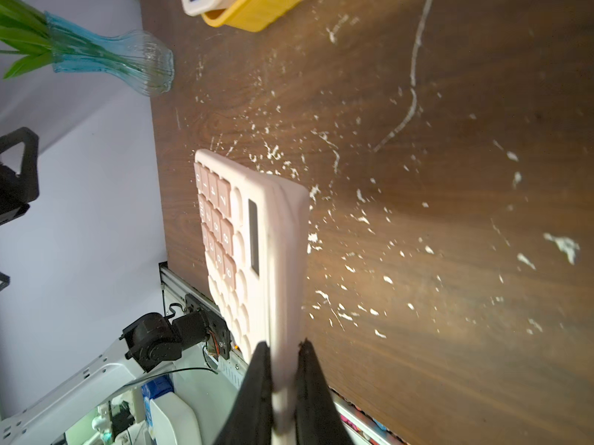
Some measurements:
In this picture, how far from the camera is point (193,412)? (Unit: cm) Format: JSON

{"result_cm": 70.1}

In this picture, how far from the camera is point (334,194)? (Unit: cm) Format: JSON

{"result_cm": 26.9}

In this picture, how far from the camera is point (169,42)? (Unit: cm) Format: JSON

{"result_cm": 48.7}

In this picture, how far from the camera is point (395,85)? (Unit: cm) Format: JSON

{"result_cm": 21.1}

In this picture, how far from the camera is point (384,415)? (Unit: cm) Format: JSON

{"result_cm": 26.9}

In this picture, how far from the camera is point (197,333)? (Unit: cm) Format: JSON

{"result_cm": 50.7}

